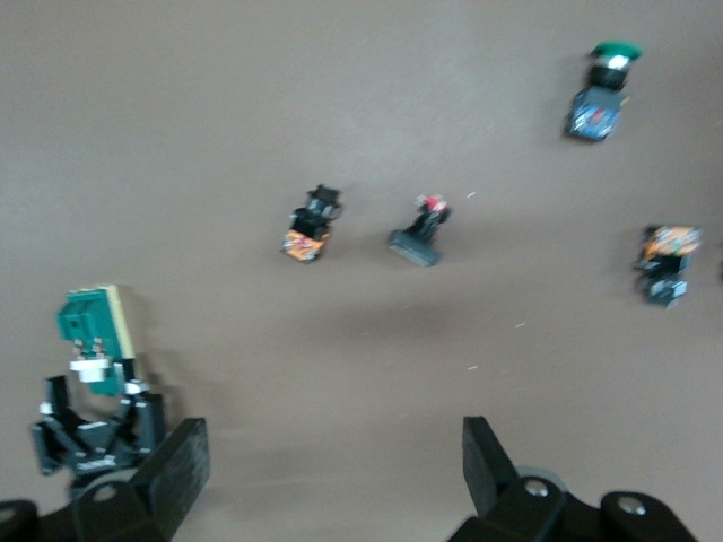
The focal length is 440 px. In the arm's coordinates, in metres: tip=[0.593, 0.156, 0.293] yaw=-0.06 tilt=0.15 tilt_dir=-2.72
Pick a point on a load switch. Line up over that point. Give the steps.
Load switch: at (93, 328)
Going straight down, the gripper lands at: (389, 276)
Offset right in the picture ~ -0.309 m
Offset up in the picture ~ -0.051 m
Picture right, in the arm's axes = (cos(yaw), sin(yaw)) = (cos(-0.06), sin(-0.06)) = (0.998, -0.060)
Picture up, in the arm's axes = (-sin(yaw), cos(yaw)) = (0.060, 0.998)
Move = offset right * picture right + offset up * picture up = -0.309 * (0.998, -0.060) + (-0.051) * (0.060, 0.998) = (-0.311, -0.032) m
Goal = tip + move = (0.593, 0.156) + (-0.311, -0.032) = (0.282, 0.124) m
Distance to move = sqrt((-0.311)**2 + (-0.032)**2) = 0.313 m
Lined up before moving (within 0.02 m)? 0.313 >= 0.02, so no
